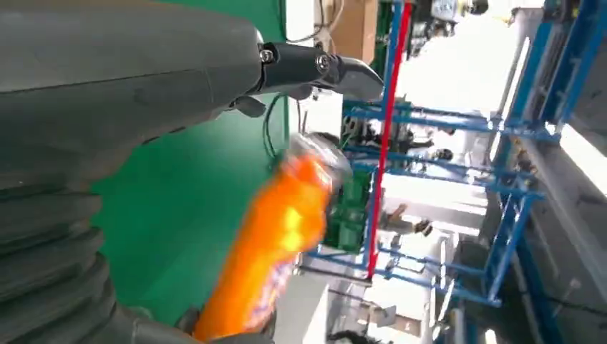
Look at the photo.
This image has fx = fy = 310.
* **relative depth point [300, 38] wrt point [192, 300] (inches):** 8.4
* **relative depth point [278, 147] wrt point [119, 281] (inches):** 14.9
* **point [192, 300] → point [272, 158] length (inches):** 13.9
* **direct distance point [278, 147]–point [300, 38] (inches):** 10.8
* **range to point [272, 158] (inches):** 29.3
